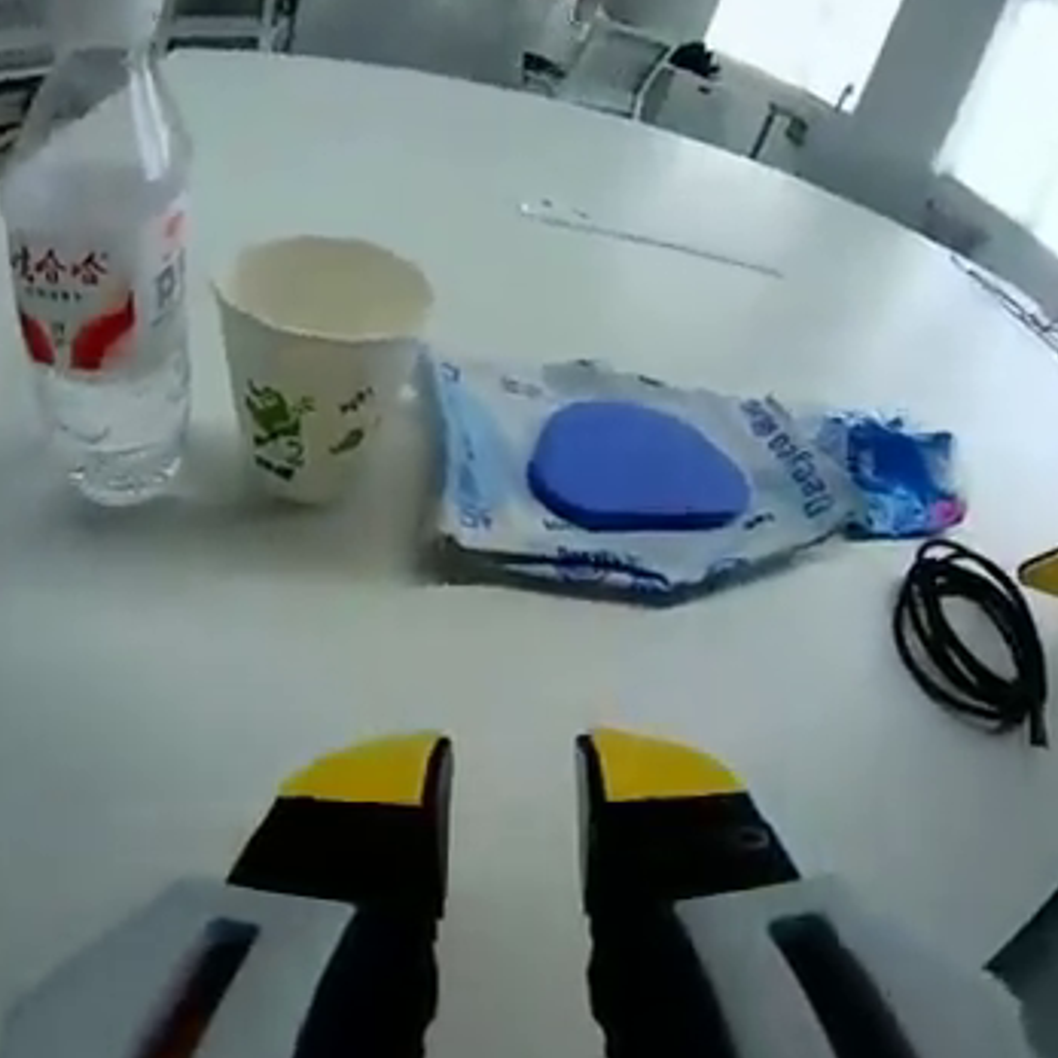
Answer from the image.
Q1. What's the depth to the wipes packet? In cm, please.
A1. 27.8

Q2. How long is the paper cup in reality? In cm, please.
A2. 9.2

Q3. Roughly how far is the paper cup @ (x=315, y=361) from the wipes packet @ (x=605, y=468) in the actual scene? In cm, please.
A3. 14.0

